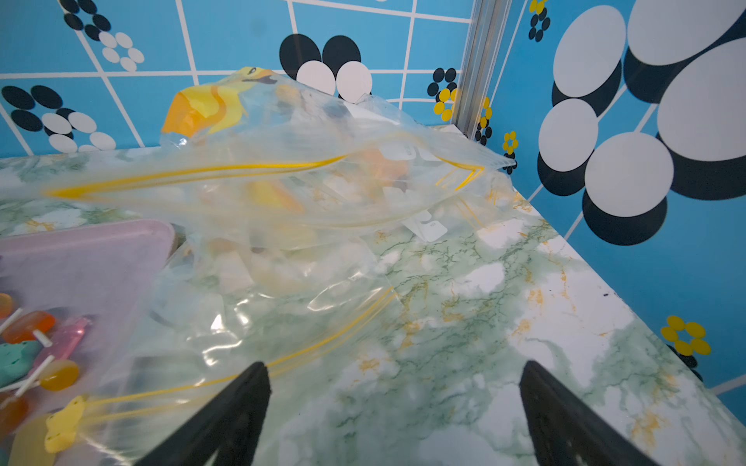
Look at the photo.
<question>Does the lilac tray at (84, 270) lie left or right of the jaws?</question>
<answer>The answer is left.</answer>
<question>How far ahead along the tool axis is the lilac tray at (84, 270) from the TCP?</question>
<answer>Roughly 10.3 cm ahead of the tips.</answer>
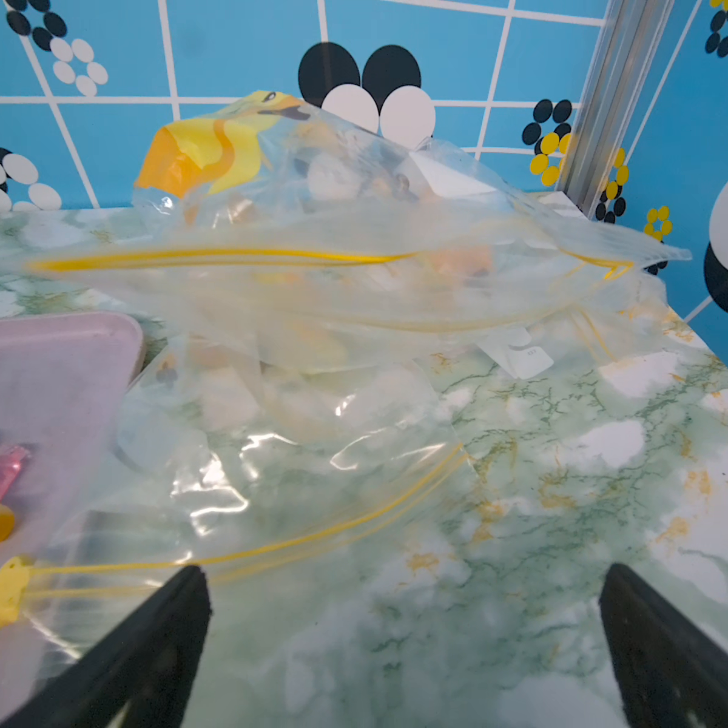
<question>Does the lilac tray at (25, 380) lie left or right of the jaws?</question>
<answer>The answer is left.</answer>
<question>How far ahead along the tool axis is the ziploc bag at (243, 483) from the TCP?</question>
<answer>Roughly 8.4 cm ahead of the tips.</answer>
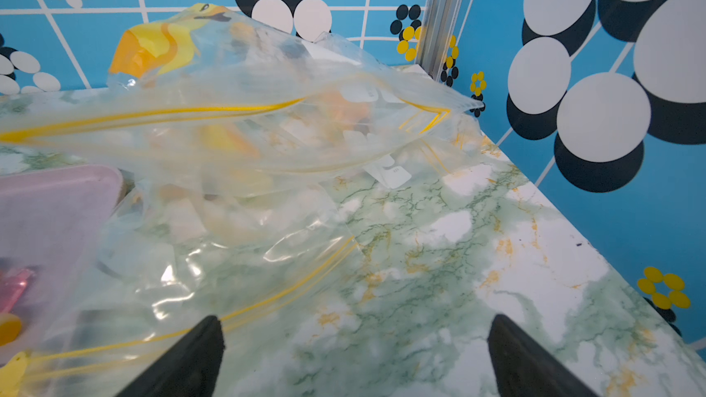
<question>Does the lilac tray at (29, 211) lie left or right of the jaws?</question>
<answer>The answer is left.</answer>
<question>How far ahead along the tool axis is the lilac tray at (29, 211) from the TCP?</question>
<answer>Roughly 10.9 cm ahead of the tips.</answer>
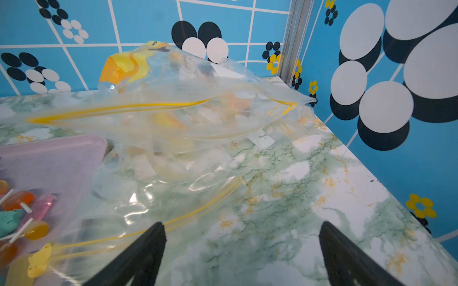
<question>Does the ziploc bag at (134, 197) lie left or right of the jaws?</question>
<answer>The answer is left.</answer>
<question>How far ahead along the tool axis is the lilac tray at (51, 166) from the TCP?</question>
<answer>Roughly 10.3 cm ahead of the tips.</answer>
